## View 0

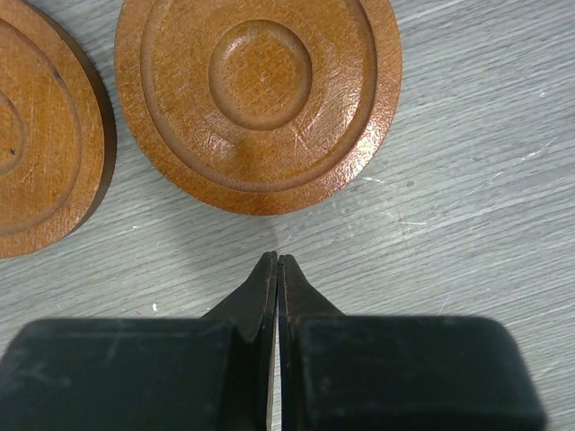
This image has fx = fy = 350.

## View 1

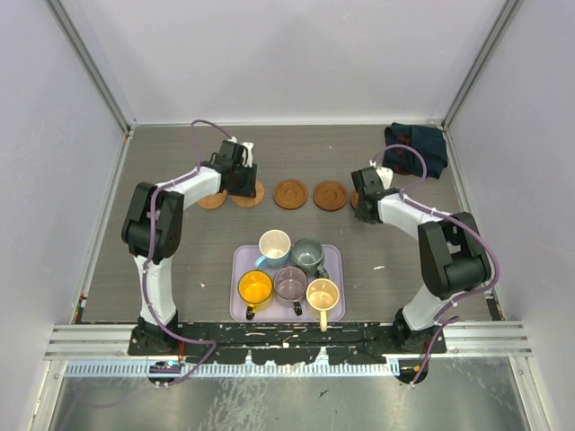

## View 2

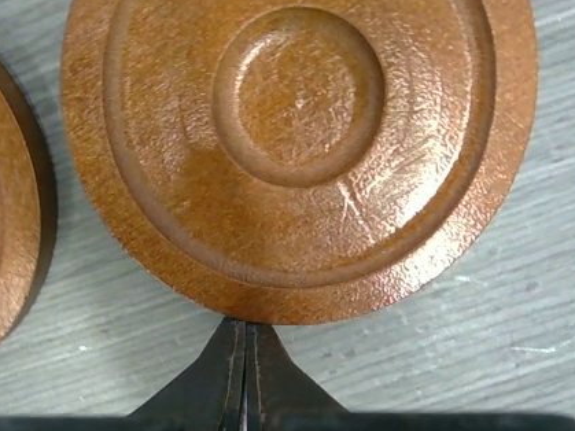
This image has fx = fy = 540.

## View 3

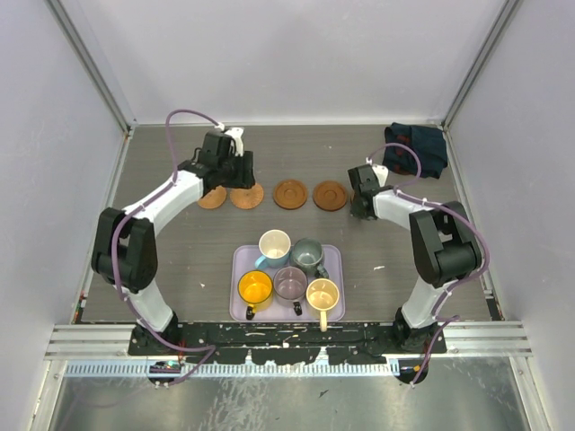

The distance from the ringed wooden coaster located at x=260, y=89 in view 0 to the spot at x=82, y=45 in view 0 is 7.3 centimetres.
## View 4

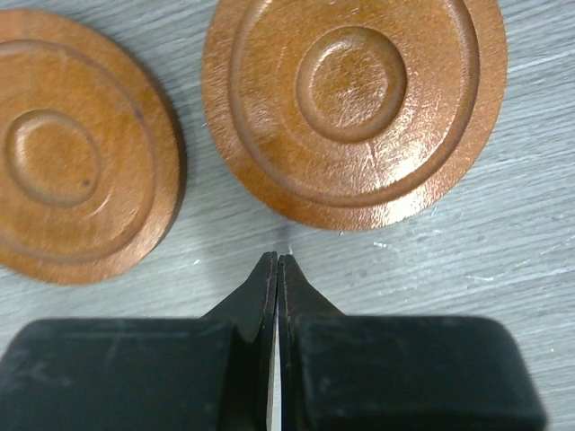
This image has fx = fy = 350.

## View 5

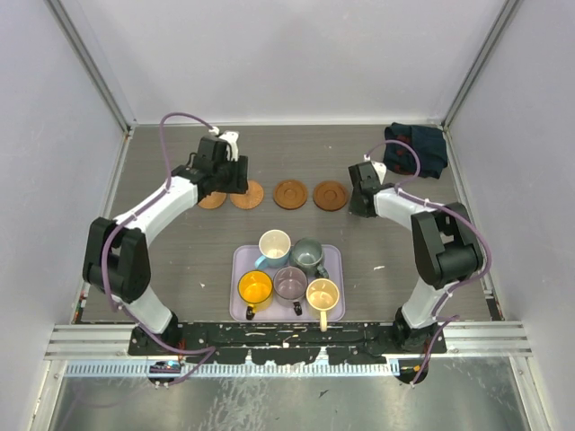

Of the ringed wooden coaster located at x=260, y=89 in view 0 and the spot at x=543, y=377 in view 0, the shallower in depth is the ringed wooden coaster located at x=260, y=89 in view 0.
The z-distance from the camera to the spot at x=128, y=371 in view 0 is 3.1 centimetres.
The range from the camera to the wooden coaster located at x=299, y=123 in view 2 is 13.2 centimetres.
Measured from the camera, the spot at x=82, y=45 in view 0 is 13.9 centimetres away.
